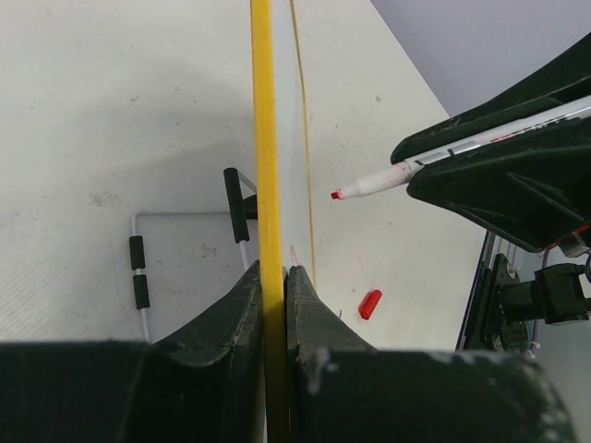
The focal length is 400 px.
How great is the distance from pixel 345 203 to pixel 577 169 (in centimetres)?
34.3

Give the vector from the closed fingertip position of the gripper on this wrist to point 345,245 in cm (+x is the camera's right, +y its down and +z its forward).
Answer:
(6.6, 0.9, 32.7)

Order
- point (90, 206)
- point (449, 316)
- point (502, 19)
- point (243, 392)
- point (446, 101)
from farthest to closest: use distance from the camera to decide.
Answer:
1. point (446, 101)
2. point (502, 19)
3. point (449, 316)
4. point (90, 206)
5. point (243, 392)

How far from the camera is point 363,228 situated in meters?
0.507

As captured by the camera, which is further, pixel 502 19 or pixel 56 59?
pixel 502 19

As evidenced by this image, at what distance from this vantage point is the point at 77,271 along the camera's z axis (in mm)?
287

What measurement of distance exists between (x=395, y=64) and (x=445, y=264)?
1.167 feet

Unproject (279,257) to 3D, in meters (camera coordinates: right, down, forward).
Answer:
(-0.005, 0.010, 0.114)

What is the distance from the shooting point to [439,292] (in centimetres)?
57.1

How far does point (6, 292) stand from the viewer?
0.844ft

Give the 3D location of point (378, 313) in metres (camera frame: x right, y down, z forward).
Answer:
(0.099, 0.110, 0.476)

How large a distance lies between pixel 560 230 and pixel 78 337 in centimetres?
29.6

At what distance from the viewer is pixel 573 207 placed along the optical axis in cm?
16.9

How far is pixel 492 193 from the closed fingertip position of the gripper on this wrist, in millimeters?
92

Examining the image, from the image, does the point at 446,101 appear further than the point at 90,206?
Yes

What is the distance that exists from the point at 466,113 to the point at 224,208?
264mm

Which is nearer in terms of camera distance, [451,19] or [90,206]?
[90,206]

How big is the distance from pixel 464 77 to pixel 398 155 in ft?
2.289

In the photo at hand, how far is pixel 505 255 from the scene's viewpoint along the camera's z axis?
2.435 feet

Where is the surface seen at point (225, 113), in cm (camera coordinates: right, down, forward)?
(-7.3, -11.4, 42.2)

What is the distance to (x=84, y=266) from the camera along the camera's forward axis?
29.1cm

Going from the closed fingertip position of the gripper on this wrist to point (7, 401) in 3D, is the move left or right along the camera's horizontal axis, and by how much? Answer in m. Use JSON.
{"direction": "left", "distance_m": 0.017}

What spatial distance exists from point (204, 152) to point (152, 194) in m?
0.072

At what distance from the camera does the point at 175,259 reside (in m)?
0.338

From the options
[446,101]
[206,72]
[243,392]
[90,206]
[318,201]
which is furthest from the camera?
[446,101]

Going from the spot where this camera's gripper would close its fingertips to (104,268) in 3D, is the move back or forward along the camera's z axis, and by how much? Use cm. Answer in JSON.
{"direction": "forward", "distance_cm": 15.0}

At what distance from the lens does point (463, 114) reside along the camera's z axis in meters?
0.159
